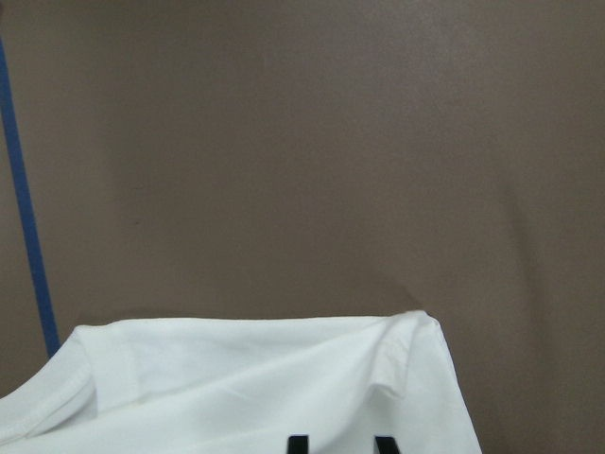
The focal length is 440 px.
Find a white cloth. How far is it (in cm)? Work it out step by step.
Location: (154, 385)
Opposite edges: (26, 382), (457, 382)
Apparent size = 457 - 26 = 431 px
Physical size ≈ 25.9 cm
Depth = focal length * physical size / apparent size = 440 * 25.9 / 431 = 26.4 cm
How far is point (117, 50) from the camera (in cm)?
27.4
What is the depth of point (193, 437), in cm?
25.6
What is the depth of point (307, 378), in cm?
24.6
